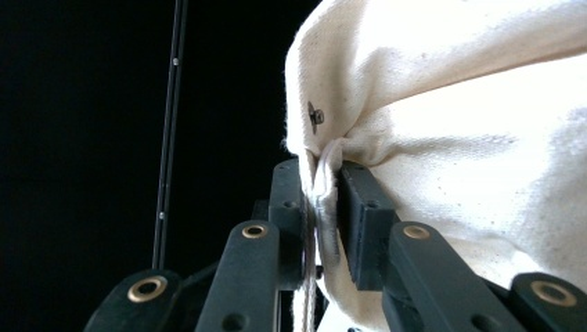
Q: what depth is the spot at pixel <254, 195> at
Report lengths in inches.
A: Roughly 50.5 inches
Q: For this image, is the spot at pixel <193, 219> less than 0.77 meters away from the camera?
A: No
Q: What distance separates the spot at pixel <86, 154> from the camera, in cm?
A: Roughly 103.1 centimeters
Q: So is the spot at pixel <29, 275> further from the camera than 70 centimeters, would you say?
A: Yes
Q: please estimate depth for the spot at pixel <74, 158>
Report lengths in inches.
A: Roughly 40.1 inches
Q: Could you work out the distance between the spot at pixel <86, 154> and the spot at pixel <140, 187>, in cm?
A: Roughly 20.6 centimeters
